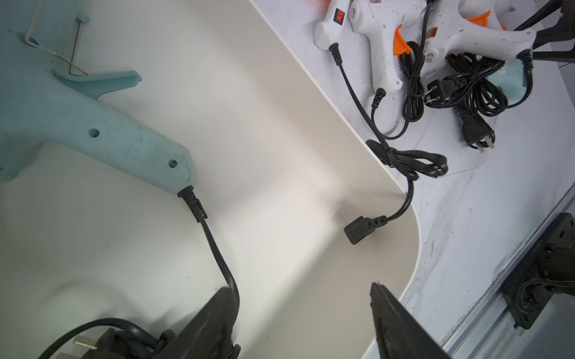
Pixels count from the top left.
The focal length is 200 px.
Determine the vertical component, in the gripper camera image, of the larger white glue gun near <376, 19>'s offset from the gripper's pointing line. Measure in centimeters. Round it. Tell me briefly.
The larger white glue gun near <376, 19> is 14 centimeters up.
side-to-side offset of the larger white glue gun near <376, 19> from fingertips
Measure in centimeters. Round it. Tell me briefly.
For the larger white glue gun near <376, 19>: 9 centimeters to the right.
How far should the end effector advance along its axis to be level with the larger white glue gun near <376, 19> in centimeters? Round it. Tell me briefly.
Around 21 centimeters forward.
